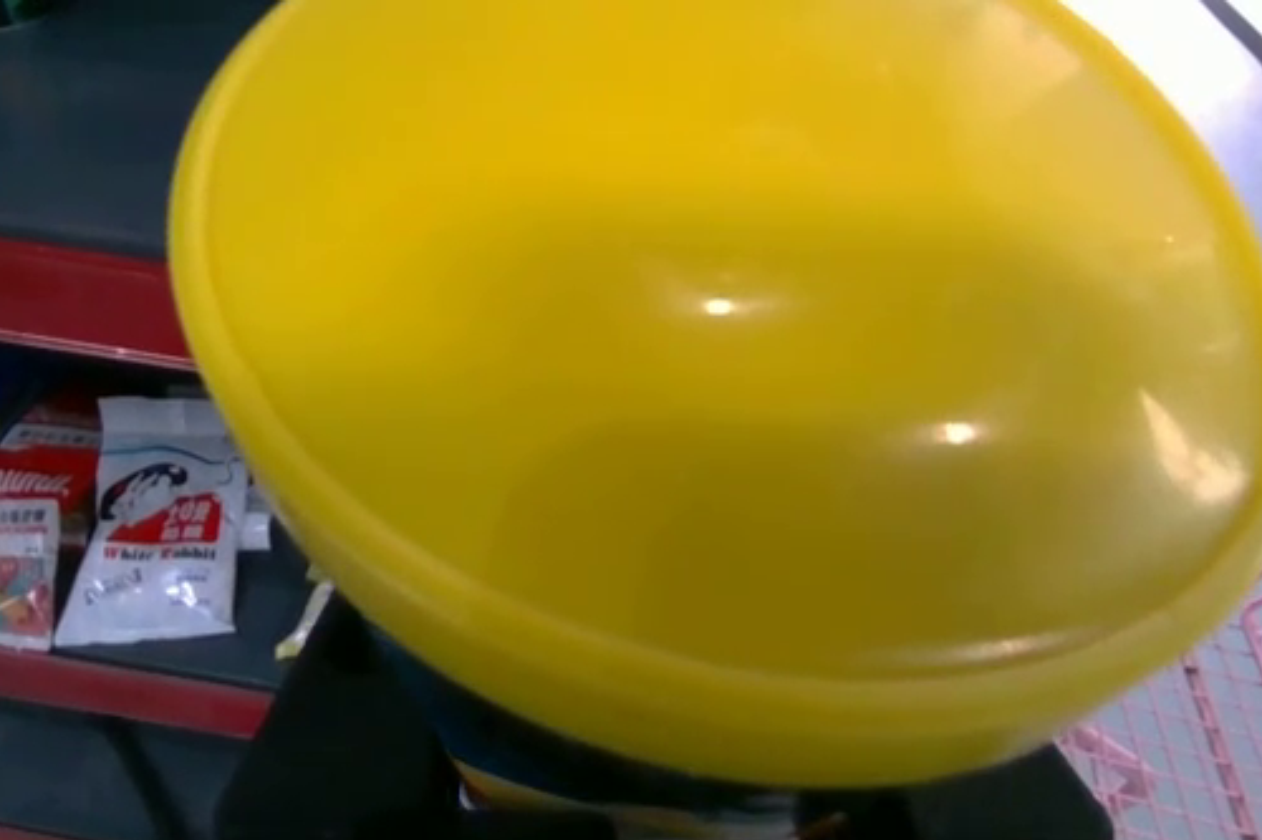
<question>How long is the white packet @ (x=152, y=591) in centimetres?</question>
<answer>20.9</answer>
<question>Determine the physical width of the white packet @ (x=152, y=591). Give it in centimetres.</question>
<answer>11.4</answer>
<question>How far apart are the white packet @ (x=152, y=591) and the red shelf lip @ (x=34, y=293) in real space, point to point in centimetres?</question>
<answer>39.0</answer>
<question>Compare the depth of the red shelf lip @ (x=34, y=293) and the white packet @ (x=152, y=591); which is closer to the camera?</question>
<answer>red shelf lip</answer>
